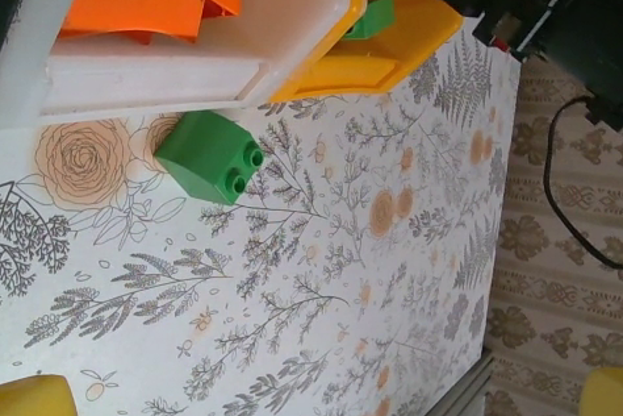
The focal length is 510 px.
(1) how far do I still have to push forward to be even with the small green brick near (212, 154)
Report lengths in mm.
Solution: 147 millimeters
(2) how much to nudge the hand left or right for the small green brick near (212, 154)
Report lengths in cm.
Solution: Left 4.9 centimeters
